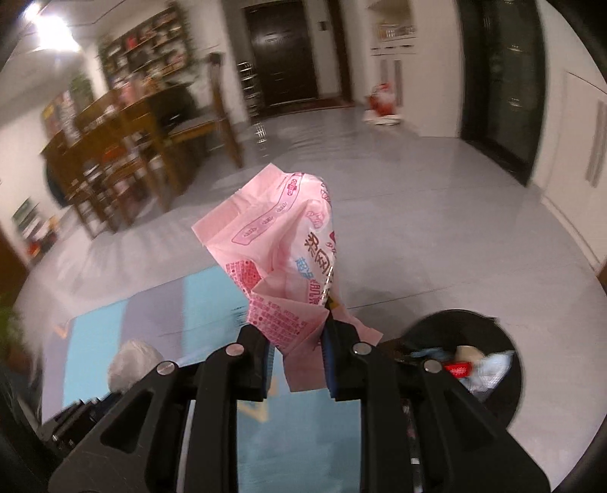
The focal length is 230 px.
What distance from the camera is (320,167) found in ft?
4.68

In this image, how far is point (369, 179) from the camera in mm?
1239

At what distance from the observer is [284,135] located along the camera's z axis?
208.8 cm

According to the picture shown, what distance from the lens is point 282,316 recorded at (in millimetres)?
94

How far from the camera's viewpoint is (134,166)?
111.6cm

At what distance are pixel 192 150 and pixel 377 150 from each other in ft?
5.10

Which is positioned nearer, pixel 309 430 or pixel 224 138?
pixel 309 430

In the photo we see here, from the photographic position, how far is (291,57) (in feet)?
10.10

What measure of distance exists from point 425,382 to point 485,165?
1890 mm

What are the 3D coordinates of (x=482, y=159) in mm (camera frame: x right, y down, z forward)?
(1425, -689, 1324)

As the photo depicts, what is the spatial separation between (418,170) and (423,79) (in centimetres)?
96.6

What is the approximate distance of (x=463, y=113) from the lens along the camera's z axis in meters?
1.45

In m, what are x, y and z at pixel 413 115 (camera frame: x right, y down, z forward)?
(1.027, -1.199, 1.699)

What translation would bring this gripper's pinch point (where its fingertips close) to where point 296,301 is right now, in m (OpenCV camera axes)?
(-0.003, -0.013, -0.029)

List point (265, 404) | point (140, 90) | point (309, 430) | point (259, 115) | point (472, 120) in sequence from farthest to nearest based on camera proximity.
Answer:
point (259, 115)
point (472, 120)
point (140, 90)
point (265, 404)
point (309, 430)

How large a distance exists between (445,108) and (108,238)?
296.2 centimetres

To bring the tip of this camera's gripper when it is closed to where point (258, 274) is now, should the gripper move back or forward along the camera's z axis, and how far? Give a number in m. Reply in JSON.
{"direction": "back", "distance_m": 0.023}

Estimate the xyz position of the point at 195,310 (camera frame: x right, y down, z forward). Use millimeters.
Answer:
(-195, 116, 391)

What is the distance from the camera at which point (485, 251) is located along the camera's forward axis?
29.29 inches

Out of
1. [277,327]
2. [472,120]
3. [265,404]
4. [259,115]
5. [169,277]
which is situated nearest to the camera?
[277,327]

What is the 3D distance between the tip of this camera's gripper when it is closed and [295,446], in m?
0.23

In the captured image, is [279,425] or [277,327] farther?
[279,425]

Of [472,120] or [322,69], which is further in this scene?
[322,69]

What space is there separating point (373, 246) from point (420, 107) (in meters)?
1.56

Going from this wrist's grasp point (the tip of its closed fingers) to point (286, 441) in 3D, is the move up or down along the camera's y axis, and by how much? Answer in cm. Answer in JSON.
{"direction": "down", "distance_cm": 21.0}

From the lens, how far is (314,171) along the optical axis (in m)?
1.40

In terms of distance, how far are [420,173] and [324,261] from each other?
1.41 metres
